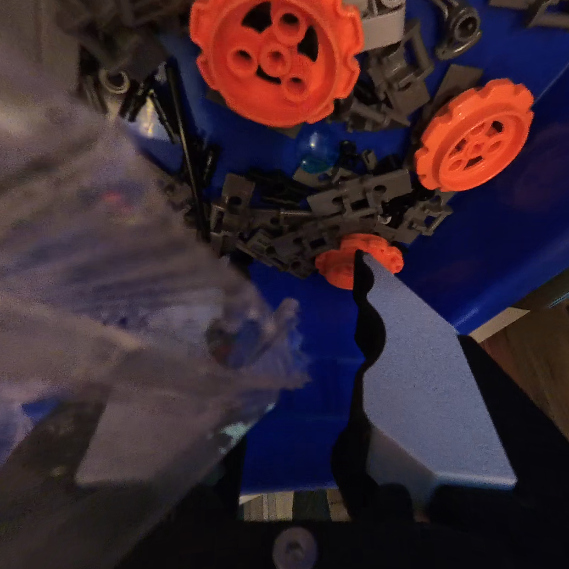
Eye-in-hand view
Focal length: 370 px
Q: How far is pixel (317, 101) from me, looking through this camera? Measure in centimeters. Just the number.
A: 9.6
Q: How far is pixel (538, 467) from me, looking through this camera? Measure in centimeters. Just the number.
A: 6.1
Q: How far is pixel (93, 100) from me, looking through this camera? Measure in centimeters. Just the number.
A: 10.6
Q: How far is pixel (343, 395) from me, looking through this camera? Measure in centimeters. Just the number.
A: 16.2
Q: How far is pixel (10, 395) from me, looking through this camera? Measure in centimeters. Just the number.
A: 7.6
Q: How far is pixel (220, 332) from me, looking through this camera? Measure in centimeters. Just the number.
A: 9.9
